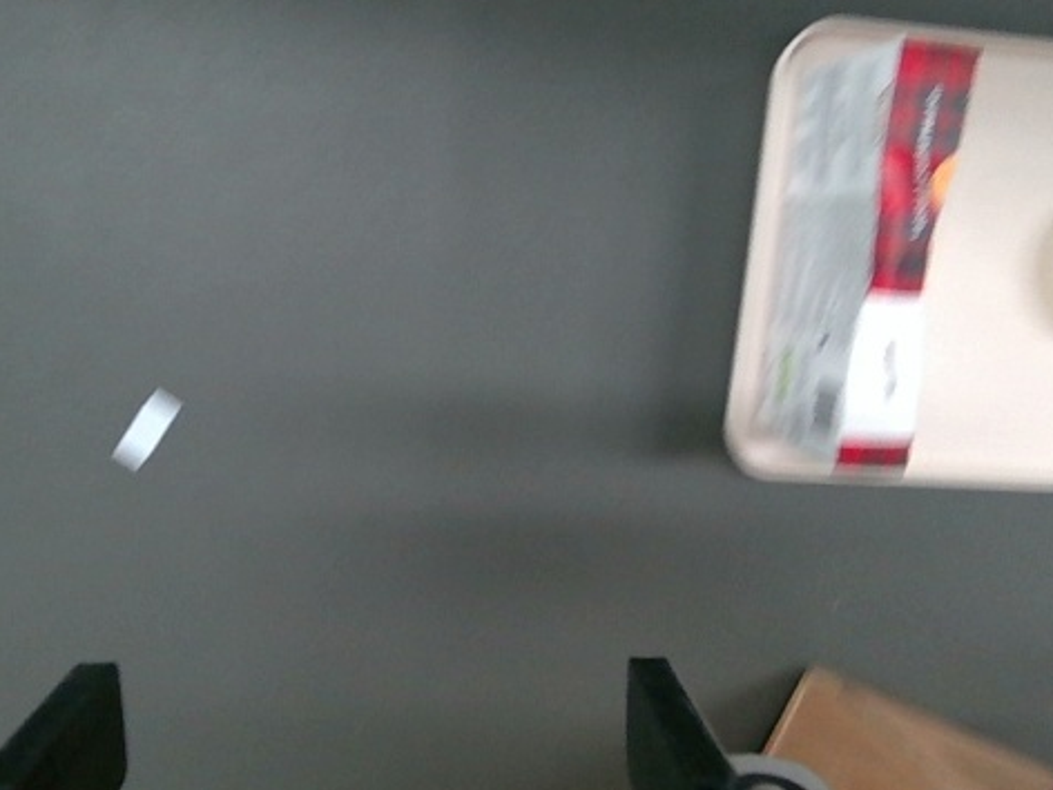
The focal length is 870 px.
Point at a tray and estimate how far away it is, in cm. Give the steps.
Location: (1029, 398)
Opposite edges: (931, 486), (949, 29)
Apparent size = √((949 - 931)² + (486 - 29)²) = 457 px
Real size ≈ 28.0 cm
Distance = focal length × real size / apparent size = 870 × 28.0 / 457 = 53.3 cm
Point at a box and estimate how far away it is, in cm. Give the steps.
Location: (862, 242)
Opposite edges: (823, 457), (893, 39)
Apparent size = √((893 - 823)² + (457 - 39)²) = 424 px
Real size ≈ 20.6 cm
Distance = focal length × real size / apparent size = 870 × 20.6 / 424 = 42.3 cm
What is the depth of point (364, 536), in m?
0.53
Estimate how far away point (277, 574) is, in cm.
52.6
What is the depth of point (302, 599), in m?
0.53
